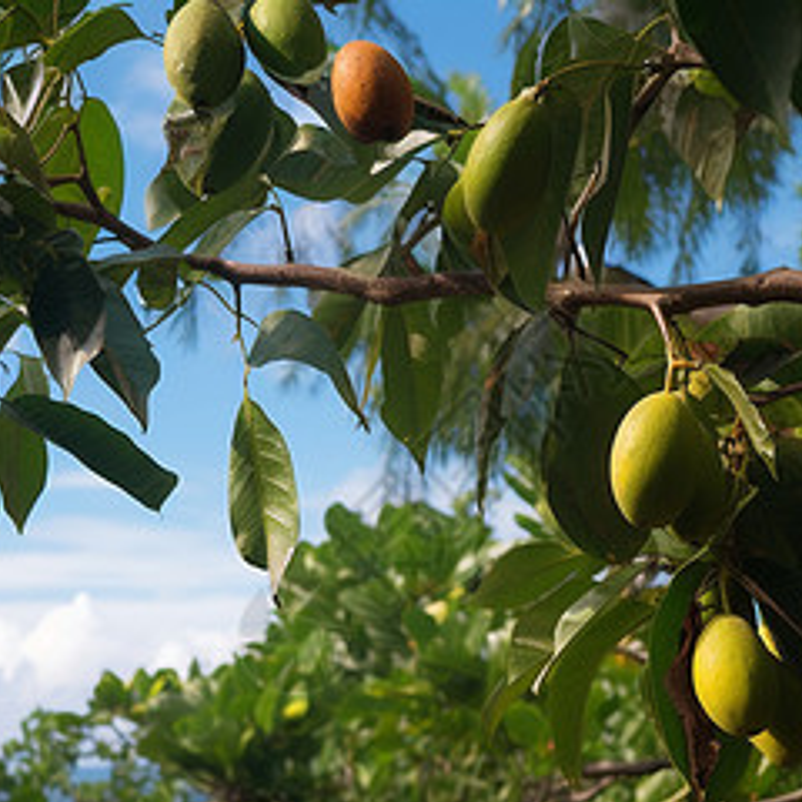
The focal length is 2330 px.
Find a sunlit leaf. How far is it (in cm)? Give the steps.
Position in the image: (262, 492)
Edge pixels: (245, 395), (275, 586)
Size in pixels = √((275 − 245)² + (586 − 395)²) = 193 px
Physical size ≈ 14.2 cm
Depth = focal length × physical size ÷ size in pixels = 2330 × 14.2 ÷ 193 = 171.4 cm
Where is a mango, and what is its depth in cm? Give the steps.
Position in the image: (509, 165)
Edge pixels: (489, 232), (529, 91)
Size in pixels = √((529 − 489)² + (232 − 91)²) = 147 px
Physical size ≈ 9.3 cm
Depth = focal length × physical size ÷ size in pixels = 2330 × 9.3 ÷ 147 = 147.4 cm
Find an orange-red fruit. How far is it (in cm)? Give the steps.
Position in the image: (372, 95)
Edge pixels: (349, 45), (392, 142)
Size in pixels = √((392 − 349)² + (142 − 45)²) = 106 px
Physical size ≈ 7.3 cm
Depth = focal length × physical size ÷ size in pixels = 2330 × 7.3 ÷ 106 = 160.5 cm
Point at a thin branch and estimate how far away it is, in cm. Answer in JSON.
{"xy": [750, 295], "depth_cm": 176.2}
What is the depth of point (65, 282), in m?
1.568
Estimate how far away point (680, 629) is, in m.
1.590
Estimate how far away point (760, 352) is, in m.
1.932
